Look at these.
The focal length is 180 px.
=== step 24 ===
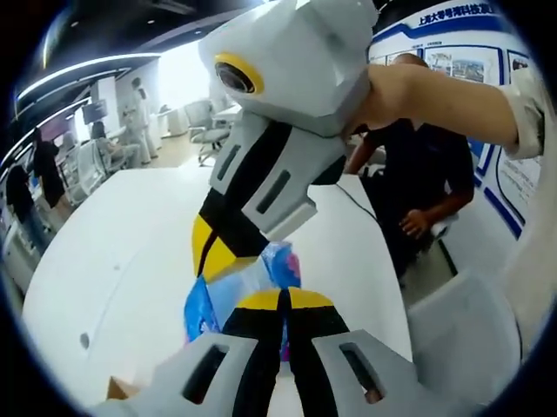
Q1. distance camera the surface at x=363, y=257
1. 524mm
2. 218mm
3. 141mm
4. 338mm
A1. 4

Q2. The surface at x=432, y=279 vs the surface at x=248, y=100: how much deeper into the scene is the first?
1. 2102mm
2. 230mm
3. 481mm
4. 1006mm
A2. 4

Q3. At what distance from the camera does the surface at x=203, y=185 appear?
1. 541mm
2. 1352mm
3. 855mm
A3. 1

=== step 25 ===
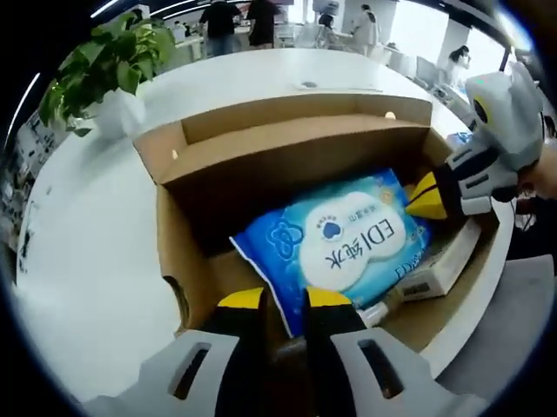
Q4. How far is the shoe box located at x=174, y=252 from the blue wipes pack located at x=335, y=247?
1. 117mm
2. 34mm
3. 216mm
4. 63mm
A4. 1

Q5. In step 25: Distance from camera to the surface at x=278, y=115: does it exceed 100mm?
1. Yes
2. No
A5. 1

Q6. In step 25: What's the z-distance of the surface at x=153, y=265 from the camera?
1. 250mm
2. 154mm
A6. 2

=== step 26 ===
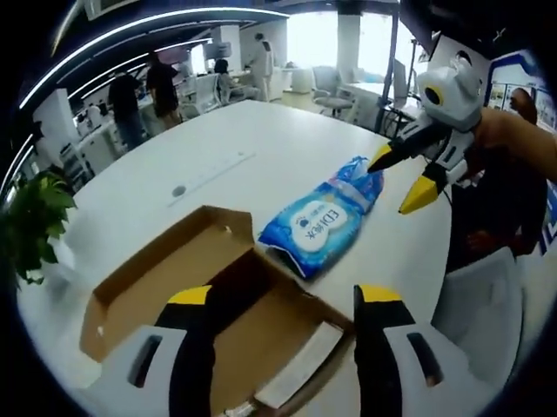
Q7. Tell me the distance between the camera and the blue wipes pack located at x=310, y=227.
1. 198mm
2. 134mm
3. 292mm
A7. 3

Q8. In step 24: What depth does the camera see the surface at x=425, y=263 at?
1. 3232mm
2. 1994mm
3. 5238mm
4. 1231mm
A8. 4

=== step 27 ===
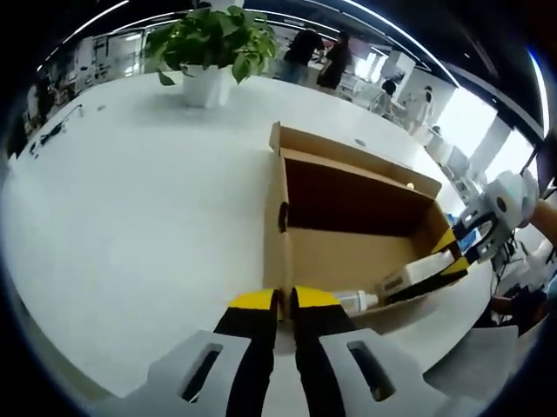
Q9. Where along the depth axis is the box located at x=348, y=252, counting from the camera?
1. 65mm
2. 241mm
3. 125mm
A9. 2

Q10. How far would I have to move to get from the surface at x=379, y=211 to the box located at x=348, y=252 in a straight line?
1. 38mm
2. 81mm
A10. 2

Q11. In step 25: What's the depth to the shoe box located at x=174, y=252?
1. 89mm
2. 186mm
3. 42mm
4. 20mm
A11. 1

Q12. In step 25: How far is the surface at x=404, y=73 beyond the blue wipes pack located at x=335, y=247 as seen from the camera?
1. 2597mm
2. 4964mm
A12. 1

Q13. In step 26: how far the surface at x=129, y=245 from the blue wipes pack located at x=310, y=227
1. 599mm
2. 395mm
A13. 2

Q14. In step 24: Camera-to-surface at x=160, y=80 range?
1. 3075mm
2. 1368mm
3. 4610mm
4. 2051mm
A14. 1

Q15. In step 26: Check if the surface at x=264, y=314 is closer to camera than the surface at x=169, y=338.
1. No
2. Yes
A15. 1

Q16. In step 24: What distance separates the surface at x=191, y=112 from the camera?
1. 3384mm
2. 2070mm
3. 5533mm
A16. 2

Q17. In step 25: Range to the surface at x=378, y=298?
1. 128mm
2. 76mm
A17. 1

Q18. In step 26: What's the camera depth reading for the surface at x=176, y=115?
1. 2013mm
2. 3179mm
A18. 1

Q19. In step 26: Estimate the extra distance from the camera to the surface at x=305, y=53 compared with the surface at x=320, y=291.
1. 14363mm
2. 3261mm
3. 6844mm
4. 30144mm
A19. 2

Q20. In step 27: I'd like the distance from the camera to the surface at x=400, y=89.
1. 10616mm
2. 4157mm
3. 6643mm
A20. 2

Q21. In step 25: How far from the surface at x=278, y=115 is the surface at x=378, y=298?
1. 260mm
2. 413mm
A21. 1

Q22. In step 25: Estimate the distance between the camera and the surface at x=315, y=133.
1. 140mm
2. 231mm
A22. 1

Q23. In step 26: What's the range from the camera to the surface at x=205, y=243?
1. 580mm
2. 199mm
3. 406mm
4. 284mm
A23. 4

